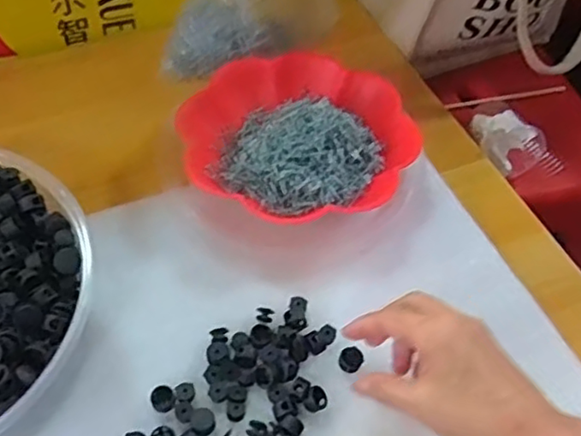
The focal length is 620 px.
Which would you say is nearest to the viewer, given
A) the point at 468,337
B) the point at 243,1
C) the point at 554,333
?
the point at 468,337

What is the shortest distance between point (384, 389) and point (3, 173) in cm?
32.0

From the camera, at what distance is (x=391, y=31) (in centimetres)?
72.9

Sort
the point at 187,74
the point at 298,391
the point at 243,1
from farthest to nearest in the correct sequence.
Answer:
the point at 187,74 → the point at 243,1 → the point at 298,391

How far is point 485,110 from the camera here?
0.680 meters

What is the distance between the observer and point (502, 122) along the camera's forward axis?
25.65 inches

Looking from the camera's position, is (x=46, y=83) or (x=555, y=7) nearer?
(x=46, y=83)

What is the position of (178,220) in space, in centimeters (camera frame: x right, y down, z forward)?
(-9.9, 0.2, 54.3)

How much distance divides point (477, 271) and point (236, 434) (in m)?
0.246

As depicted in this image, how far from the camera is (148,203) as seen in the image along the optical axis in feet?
1.806

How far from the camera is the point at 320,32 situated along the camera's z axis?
0.709 metres

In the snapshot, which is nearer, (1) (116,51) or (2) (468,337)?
(2) (468,337)

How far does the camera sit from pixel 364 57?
712mm

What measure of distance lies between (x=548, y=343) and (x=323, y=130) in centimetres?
25.6

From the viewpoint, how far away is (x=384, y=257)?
535 millimetres

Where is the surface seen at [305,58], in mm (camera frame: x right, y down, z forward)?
(14, -159, 627)

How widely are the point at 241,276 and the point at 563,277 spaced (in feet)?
0.957

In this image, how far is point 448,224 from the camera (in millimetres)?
556

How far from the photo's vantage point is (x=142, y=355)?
18.59 inches

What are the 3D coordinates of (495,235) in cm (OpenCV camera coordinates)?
(20.3, 1.8, 61.7)

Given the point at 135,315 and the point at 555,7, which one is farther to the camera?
the point at 555,7

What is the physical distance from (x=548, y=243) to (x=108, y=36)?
52.7cm

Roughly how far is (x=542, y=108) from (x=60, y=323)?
1.943ft
